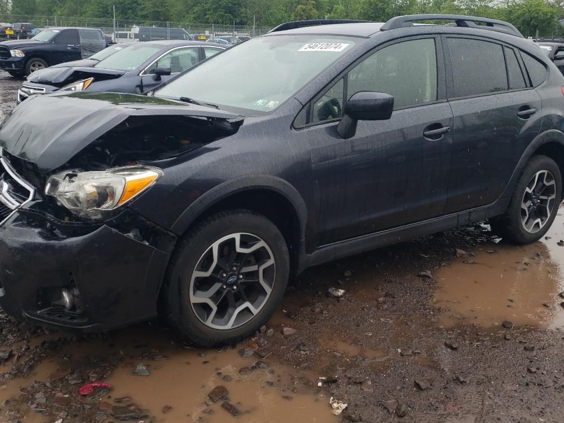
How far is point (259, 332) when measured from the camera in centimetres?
350

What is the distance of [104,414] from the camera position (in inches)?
108

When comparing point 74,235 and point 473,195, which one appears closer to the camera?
point 74,235

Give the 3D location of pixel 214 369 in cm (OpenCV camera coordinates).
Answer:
(-37, 85, 315)

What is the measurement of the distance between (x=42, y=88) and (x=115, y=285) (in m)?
9.01

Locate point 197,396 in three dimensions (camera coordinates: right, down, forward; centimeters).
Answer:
(-42, 92, 293)

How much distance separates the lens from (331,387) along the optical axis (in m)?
3.04

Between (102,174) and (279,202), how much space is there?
1.06 meters

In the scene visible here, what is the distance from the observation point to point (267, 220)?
10.9 ft

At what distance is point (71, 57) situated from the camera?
63.0ft

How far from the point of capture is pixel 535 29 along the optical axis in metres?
41.0

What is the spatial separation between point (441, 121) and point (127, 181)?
7.62 ft

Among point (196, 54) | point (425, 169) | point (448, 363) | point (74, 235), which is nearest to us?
point (74, 235)

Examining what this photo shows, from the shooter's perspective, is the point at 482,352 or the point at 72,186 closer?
the point at 72,186

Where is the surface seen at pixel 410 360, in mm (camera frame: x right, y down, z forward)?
(718, 833, 3320)

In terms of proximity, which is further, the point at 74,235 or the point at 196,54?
the point at 196,54

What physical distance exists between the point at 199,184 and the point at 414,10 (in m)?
48.2

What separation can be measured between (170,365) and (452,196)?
238cm

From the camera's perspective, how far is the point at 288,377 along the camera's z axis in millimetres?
3113

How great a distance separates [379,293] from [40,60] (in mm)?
18363

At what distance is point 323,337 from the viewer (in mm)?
3527

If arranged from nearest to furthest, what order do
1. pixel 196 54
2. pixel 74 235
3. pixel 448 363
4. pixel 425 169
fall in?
pixel 74 235, pixel 448 363, pixel 425 169, pixel 196 54

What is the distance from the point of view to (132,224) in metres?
2.83
